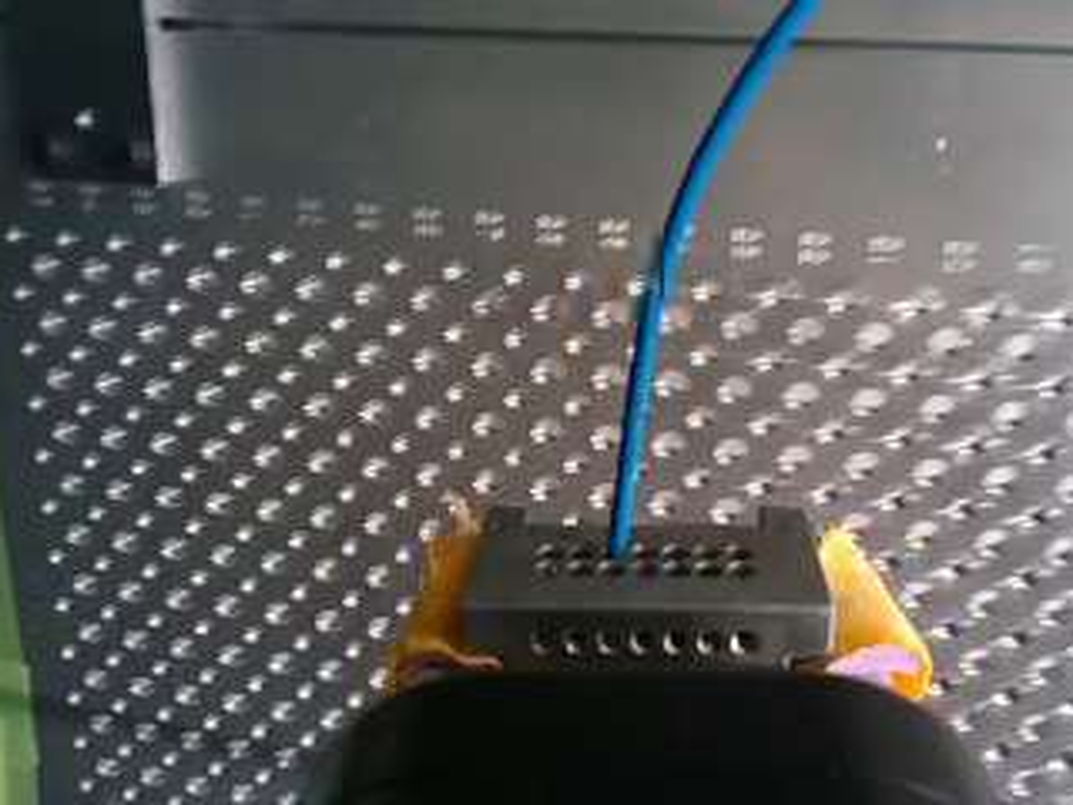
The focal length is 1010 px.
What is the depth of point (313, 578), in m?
0.361
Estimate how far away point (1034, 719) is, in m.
0.318
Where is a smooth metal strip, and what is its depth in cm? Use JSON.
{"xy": [923, 115], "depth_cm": 27.8}
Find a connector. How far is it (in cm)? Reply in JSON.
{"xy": [645, 581], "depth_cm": 11.4}
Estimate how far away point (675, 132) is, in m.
0.293
